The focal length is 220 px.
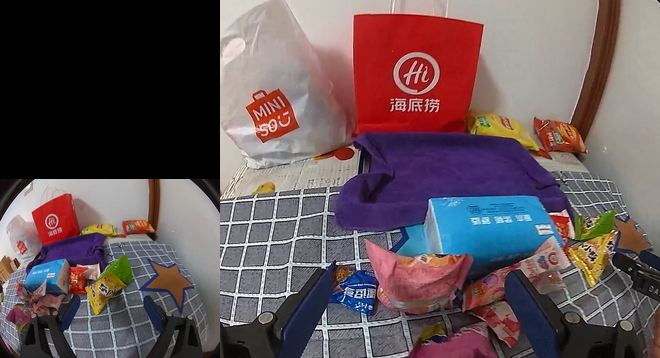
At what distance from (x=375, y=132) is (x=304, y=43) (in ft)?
0.736

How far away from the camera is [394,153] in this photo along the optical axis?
415 millimetres

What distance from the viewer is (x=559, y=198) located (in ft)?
1.070

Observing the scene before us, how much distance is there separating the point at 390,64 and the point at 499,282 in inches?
14.72

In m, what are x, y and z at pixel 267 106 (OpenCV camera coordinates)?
(-0.289, -0.139, 0.280)

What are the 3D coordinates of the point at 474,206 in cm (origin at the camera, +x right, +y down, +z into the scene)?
(3.9, 3.0, 24.7)

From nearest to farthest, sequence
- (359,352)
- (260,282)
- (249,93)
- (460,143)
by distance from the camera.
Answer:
(359,352), (260,282), (249,93), (460,143)

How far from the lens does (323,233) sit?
0.816 ft

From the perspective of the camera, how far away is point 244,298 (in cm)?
15.0

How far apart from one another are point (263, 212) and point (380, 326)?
0.239 meters

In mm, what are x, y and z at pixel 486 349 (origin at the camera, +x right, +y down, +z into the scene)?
(39, 125, 127)

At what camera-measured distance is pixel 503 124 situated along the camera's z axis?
0.526 m

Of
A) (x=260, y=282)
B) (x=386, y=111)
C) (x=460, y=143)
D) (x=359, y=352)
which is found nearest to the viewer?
(x=359, y=352)

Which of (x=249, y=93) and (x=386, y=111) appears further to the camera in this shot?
(x=386, y=111)

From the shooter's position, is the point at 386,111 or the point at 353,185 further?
the point at 386,111

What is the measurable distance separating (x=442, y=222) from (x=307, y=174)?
271 mm

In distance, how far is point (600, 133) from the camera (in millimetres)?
591

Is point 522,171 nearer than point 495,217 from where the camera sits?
No

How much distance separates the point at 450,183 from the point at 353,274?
215 mm

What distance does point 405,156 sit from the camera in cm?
41.2

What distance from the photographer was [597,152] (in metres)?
0.606

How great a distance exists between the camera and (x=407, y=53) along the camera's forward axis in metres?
0.345

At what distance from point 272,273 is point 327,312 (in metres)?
0.090
